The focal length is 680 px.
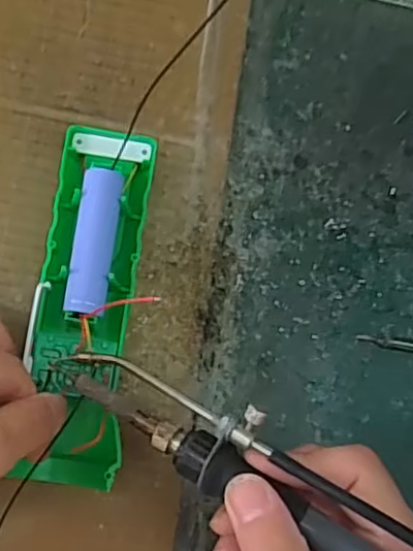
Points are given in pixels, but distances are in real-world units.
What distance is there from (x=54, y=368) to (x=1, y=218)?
0.078m

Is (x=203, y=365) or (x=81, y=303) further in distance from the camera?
(x=203, y=365)

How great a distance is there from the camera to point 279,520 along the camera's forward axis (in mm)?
231

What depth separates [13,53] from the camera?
32.6 centimetres

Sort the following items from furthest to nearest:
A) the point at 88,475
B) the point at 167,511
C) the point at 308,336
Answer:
the point at 308,336
the point at 167,511
the point at 88,475

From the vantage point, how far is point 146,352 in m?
0.321

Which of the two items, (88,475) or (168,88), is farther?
(168,88)

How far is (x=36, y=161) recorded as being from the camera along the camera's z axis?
12.66 inches

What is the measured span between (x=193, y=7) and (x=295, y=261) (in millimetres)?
132

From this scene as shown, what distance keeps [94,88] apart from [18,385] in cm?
15.0

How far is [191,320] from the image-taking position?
0.327 meters

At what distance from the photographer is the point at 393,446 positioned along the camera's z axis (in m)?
0.344

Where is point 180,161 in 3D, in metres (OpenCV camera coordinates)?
(-0.013, -0.054, 0.335)

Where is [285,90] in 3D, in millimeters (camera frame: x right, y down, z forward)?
(39, -91, 356)

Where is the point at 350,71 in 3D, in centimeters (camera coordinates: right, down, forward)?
(7.2, -10.1, 36.4)

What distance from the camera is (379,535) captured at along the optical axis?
24.2 centimetres

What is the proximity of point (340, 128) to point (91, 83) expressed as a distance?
12.6 cm

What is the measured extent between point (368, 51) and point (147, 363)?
0.194m

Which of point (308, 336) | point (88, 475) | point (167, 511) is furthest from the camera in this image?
point (308, 336)

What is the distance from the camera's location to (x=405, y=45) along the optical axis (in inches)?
14.55

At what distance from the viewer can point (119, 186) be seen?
0.302 meters

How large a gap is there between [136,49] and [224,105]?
50 millimetres
